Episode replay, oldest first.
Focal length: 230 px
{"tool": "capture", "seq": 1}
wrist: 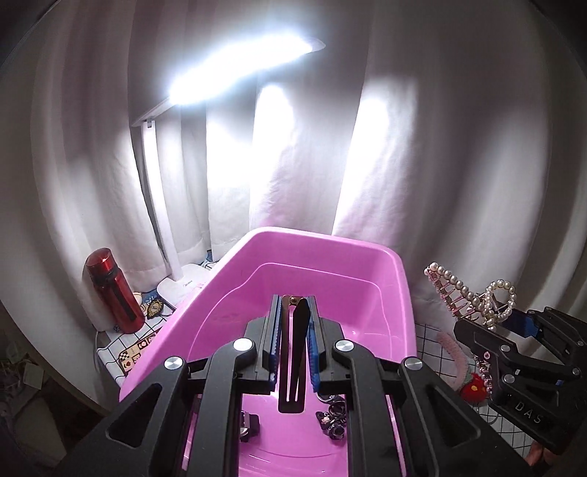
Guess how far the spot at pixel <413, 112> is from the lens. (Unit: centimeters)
22.5 cm.
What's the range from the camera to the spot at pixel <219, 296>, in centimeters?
I'd say 29.1 cm.
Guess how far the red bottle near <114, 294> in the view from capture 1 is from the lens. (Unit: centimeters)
That's 32.2 cm.
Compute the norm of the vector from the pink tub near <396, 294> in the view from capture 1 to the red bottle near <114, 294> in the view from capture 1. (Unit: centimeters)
Straight line: 47.9 cm.
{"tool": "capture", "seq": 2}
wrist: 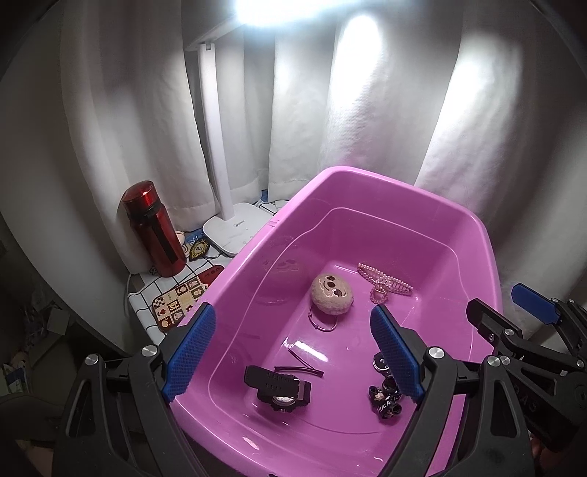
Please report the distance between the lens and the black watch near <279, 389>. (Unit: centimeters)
The camera is 19.3 cm from the black watch near <279, 389>.
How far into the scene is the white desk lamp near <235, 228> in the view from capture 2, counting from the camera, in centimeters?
That's 47.8 cm.
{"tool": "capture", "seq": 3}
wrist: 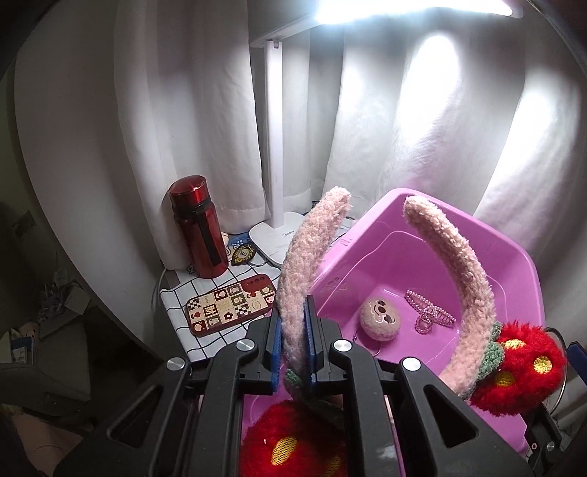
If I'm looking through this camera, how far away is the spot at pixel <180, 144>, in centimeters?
Roughly 35.0 cm from the viewpoint.
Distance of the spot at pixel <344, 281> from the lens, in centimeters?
The camera is 22.6 cm from the spot at pixel <344, 281>.
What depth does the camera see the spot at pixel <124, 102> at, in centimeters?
19.3 cm, roughly.
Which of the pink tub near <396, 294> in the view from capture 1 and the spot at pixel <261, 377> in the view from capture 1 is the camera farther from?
The more distant is the pink tub near <396, 294> in the view from capture 1.
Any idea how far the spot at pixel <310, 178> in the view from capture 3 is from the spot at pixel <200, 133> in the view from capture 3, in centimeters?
Approximately 27.8 cm.
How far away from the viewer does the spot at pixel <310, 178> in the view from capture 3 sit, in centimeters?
I'd estimate 52.8 cm.
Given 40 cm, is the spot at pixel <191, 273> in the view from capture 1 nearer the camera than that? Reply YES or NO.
NO
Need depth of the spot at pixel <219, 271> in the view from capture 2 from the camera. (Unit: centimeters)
About 40.9 cm from the camera.
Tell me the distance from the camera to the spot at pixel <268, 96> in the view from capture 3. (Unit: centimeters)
The spot at pixel <268, 96> in the view from capture 3 sits about 30.4 cm away.
